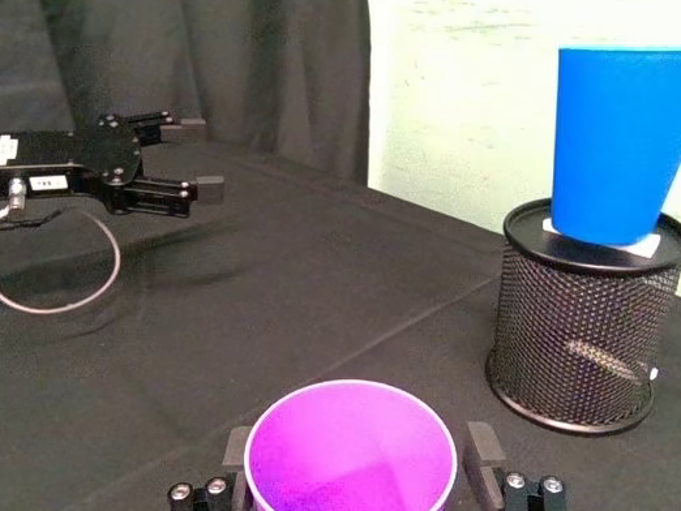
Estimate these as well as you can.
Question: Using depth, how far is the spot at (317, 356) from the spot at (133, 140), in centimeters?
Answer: 19.9

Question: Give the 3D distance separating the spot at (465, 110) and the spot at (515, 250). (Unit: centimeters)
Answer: 63.6

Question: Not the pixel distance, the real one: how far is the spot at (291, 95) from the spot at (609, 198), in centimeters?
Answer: 75.1

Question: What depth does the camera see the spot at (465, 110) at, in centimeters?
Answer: 83.4

